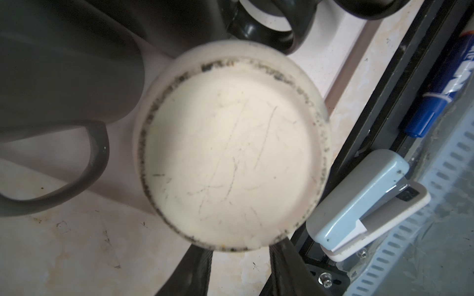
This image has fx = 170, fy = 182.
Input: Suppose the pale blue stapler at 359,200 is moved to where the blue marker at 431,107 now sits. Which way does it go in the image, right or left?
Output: right
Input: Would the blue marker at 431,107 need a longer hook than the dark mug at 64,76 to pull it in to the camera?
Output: yes
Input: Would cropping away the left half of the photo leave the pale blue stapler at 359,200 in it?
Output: yes
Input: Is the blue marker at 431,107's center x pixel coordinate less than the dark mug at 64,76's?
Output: no
